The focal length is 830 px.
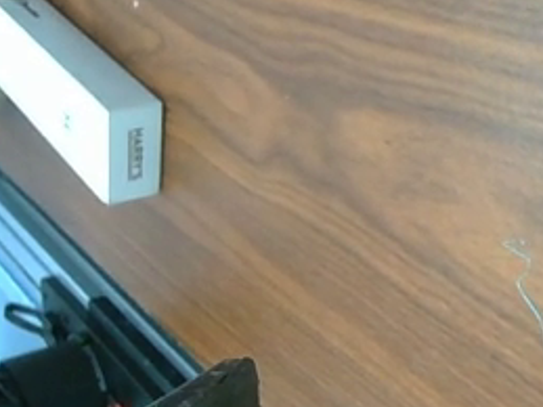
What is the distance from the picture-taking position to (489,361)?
0.29m

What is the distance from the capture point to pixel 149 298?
1.799 feet

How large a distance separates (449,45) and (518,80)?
0.108ft

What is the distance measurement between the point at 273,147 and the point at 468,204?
0.12 metres

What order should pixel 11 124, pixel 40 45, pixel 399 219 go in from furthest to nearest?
pixel 11 124 → pixel 40 45 → pixel 399 219

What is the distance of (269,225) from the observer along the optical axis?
406 millimetres

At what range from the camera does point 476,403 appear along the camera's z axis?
0.30 metres

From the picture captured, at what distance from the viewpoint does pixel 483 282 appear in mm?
288

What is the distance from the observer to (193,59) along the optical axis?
17.03 inches

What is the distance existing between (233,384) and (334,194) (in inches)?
8.85

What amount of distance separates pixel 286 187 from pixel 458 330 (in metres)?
0.12

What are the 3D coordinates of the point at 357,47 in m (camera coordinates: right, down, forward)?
(0.033, -0.060, 0.322)

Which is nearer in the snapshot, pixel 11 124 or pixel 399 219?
pixel 399 219

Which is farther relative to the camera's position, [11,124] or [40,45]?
[11,124]

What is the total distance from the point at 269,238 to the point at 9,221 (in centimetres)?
40.8

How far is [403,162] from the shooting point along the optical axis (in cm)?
31.3

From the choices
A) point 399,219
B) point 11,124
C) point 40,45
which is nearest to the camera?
point 399,219

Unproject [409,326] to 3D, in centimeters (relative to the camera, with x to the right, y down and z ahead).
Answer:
(5.5, 4.9, 32.8)

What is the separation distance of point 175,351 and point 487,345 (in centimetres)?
27.9

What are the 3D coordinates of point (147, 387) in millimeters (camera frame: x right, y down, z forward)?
(-78, 118, 547)

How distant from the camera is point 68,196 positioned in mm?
633

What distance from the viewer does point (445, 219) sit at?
29.8 cm
